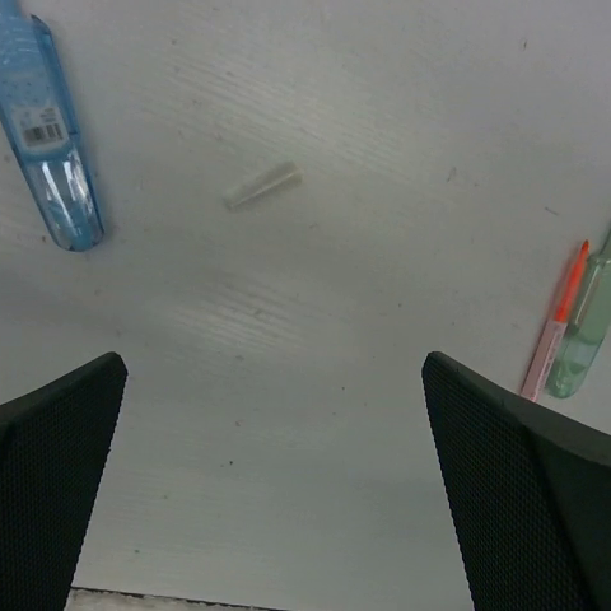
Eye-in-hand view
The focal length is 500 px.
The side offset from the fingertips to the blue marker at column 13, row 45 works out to 9 centimeters to the left.
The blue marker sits 17 centimeters from the camera.
